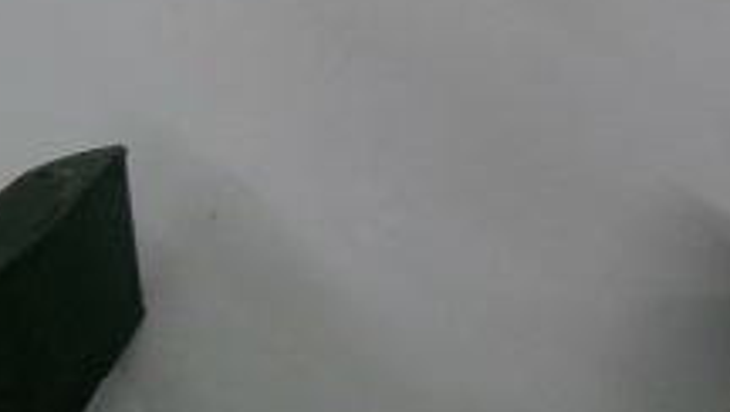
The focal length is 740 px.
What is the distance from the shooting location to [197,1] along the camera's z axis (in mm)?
121

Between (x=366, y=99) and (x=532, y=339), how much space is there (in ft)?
0.142

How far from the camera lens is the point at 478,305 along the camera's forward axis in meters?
0.101

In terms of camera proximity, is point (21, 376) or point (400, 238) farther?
point (400, 238)

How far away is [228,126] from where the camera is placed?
11.2cm

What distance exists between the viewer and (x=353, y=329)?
0.329ft

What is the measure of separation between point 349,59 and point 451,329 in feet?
0.149

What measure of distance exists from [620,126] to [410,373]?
4.9cm

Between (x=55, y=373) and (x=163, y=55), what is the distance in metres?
0.060

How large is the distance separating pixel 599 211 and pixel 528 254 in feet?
0.042

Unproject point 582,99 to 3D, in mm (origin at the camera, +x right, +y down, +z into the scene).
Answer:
(34, -17, 112)

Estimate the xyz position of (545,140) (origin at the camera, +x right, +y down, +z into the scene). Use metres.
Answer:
(0.027, -0.010, 0.110)

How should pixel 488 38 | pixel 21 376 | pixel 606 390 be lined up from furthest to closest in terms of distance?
pixel 488 38 → pixel 606 390 → pixel 21 376

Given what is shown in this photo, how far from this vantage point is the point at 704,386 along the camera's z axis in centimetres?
9.6

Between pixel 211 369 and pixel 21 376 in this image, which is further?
pixel 211 369

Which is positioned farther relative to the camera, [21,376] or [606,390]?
[606,390]

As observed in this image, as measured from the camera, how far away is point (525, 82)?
0.114m

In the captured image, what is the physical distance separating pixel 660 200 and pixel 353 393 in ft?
0.169

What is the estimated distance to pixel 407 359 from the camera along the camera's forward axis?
0.323 feet

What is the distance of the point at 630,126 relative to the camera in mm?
111

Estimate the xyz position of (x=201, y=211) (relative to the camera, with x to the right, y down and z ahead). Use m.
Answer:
(-0.023, 0.001, 0.107)

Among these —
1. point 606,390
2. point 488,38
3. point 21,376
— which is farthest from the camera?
point 488,38

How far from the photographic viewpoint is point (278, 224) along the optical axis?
0.106 meters
